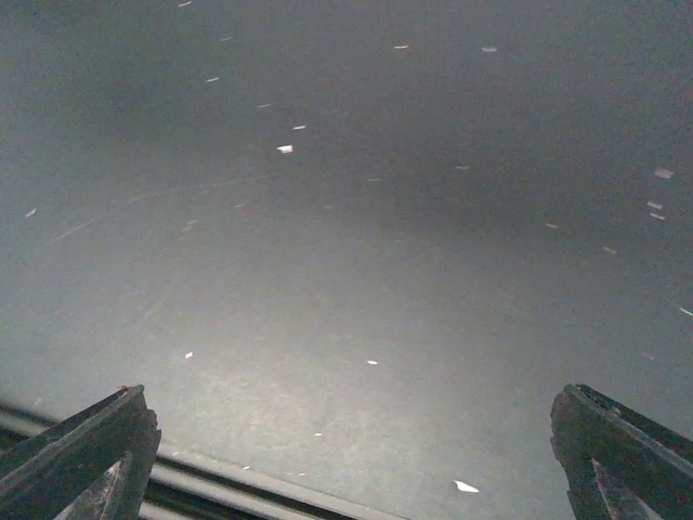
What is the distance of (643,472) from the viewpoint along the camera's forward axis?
0.066 metres

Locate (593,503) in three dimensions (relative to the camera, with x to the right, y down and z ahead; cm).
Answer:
(4.8, 4.6, 7.9)

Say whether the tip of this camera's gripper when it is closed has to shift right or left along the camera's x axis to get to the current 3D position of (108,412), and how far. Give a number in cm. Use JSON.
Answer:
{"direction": "left", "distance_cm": 4.6}

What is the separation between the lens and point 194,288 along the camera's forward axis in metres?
0.304

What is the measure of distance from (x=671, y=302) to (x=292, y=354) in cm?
24.1

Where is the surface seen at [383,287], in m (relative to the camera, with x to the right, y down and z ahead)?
(0.028, 0.018, 0.284)

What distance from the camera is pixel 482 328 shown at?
0.273 m

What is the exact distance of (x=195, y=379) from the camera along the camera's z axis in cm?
29.9

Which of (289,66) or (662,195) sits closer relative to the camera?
(662,195)

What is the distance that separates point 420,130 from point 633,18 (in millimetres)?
153

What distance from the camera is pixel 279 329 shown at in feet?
0.961

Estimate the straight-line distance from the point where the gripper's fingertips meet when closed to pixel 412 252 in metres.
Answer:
0.197

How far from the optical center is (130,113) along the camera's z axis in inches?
12.73

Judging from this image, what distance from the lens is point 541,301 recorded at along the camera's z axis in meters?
0.268

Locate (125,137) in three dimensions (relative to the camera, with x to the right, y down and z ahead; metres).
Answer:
(-0.167, -0.095, 0.322)

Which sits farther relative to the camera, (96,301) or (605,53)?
(96,301)

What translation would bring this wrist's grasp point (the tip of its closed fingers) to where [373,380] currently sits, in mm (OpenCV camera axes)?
(18, 46, 185)

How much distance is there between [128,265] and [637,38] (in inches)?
15.06

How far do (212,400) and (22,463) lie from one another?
0.818ft

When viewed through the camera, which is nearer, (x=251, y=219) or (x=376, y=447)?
(x=376, y=447)

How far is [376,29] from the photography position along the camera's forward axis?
299mm

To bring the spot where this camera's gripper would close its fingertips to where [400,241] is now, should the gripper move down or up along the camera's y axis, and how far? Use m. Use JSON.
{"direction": "up", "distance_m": 0.047}

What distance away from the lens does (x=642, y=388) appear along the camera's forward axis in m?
0.256

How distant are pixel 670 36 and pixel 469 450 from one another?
294mm
